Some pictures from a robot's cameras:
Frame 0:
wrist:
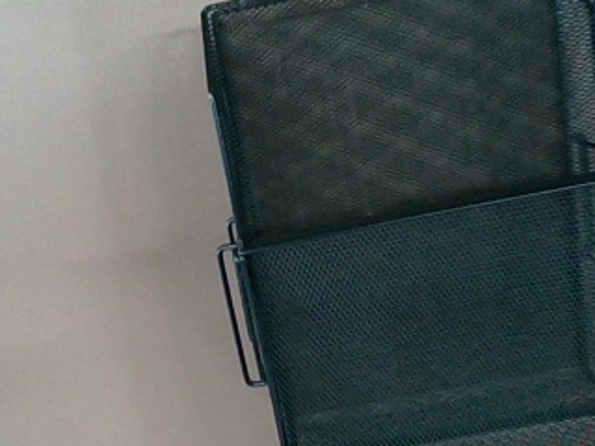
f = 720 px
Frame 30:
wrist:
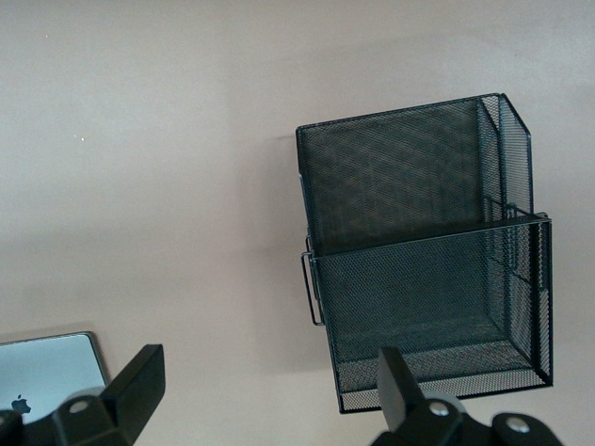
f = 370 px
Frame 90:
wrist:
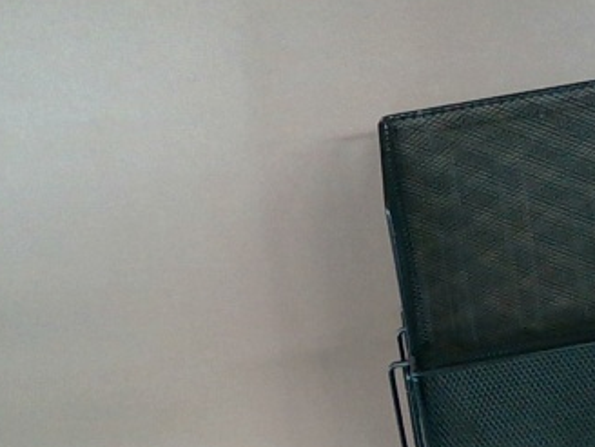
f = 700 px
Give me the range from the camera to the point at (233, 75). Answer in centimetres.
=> 51.5 cm
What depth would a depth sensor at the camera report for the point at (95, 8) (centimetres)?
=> 52.4 cm
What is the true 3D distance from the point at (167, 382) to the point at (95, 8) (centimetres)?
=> 27.5 cm
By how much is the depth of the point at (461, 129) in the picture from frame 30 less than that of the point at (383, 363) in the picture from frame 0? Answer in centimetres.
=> 8.3 cm
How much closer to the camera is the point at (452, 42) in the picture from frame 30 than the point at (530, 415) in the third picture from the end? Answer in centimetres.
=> 9.0 cm
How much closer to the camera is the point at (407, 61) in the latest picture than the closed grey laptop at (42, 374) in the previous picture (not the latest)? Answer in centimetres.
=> 9.4 cm
